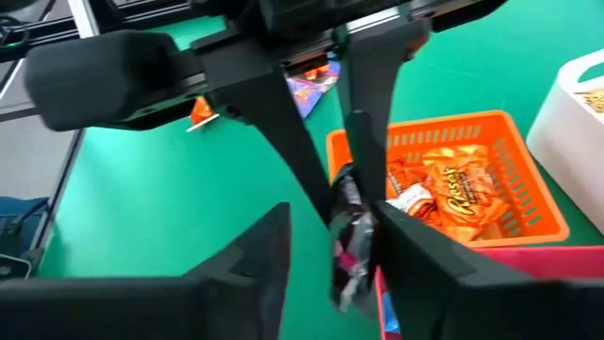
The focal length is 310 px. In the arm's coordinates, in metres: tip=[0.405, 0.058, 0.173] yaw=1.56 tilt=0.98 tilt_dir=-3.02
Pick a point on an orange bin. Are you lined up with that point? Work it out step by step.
Orange bin: pixel (531, 225)
Where the gripper would land, going straight down: (330, 221)
Error right in the image ~ 0.136 m
Error up in the image ~ 0.046 m
Image right, in the arm's axes = (cos(yaw), sin(yaw)) = (cos(1.56), sin(1.56)) = (0.011, 1.000)
Image up, in the arm's axes = (-sin(yaw), cos(yaw)) = (-1.000, 0.011)
Move = error right * image right + error up * image up = 0.136 * (0.011, 1.000) + 0.046 * (-1.000, 0.011) = (-0.045, 0.137) m
Goal = tip + move = (0.405, 0.058) + (-0.045, 0.137) = (0.360, 0.195) m
Length of the move = sqrt((-0.045)**2 + 0.137**2) = 0.144 m
Lined up (within 0.02 m)? 0.144 >= 0.02, so no
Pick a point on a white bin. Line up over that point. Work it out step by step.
White bin: pixel (564, 140)
Where the gripper would land, going straight down: (330, 221)
Error right in the image ~ 0.182 m
Error up in the image ~ 0.113 m
Image right, in the arm's axes = (cos(yaw), sin(yaw)) = (cos(1.56), sin(1.56)) = (0.011, 1.000)
Image up, in the arm's axes = (-sin(yaw), cos(yaw)) = (-1.000, 0.011)
Move = error right * image right + error up * image up = 0.182 * (0.011, 1.000) + 0.113 * (-1.000, 0.011) = (-0.111, 0.183) m
Goal = tip + move = (0.405, 0.058) + (-0.111, 0.183) = (0.294, 0.241) m
Length of the move = sqrt((-0.111)**2 + 0.183**2) = 0.214 m
Lined up before the move (within 0.02 m)? 0.214 >= 0.02, so no
